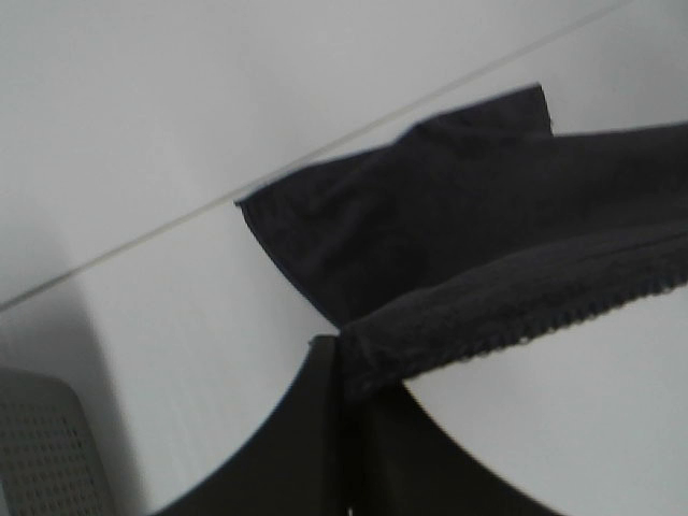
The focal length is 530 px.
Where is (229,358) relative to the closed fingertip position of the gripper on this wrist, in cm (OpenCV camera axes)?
(-10.0, 7.8, 35.1)

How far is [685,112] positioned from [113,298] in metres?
0.577

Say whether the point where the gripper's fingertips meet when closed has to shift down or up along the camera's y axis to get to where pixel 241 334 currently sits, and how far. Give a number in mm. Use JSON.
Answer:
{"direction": "down", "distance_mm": 59}

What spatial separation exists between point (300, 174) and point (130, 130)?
0.612 ft

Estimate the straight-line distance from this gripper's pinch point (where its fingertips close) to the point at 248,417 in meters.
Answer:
0.365

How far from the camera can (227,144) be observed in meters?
0.542

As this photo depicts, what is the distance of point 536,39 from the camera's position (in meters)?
0.560

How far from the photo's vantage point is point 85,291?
1.639 ft

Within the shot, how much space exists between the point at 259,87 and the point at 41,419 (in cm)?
36.2

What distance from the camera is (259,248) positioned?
505mm

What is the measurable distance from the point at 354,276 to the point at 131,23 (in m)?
0.385

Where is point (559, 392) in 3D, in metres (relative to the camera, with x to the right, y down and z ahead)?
(0.182, 0.133, 0.449)

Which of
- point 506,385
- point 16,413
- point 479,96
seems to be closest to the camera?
point 16,413

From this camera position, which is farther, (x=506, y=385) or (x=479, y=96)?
(x=479, y=96)

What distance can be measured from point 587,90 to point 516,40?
0.090 m

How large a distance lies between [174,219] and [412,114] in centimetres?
26.0

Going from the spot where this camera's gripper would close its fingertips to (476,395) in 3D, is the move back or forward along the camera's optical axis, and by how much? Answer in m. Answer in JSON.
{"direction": "forward", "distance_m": 0.331}

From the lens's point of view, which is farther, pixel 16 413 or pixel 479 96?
pixel 479 96

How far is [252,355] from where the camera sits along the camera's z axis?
0.472 meters

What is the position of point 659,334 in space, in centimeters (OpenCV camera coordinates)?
(27.2, 8.6, 45.9)

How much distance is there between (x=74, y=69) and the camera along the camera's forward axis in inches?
22.86

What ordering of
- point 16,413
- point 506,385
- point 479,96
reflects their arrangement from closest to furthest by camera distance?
1. point 16,413
2. point 506,385
3. point 479,96

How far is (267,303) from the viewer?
48.7 cm

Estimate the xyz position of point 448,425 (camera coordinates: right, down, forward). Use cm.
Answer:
(8.9, 15.9, 44.5)

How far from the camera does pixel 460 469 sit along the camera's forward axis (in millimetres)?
69

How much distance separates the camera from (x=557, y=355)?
18.05 inches
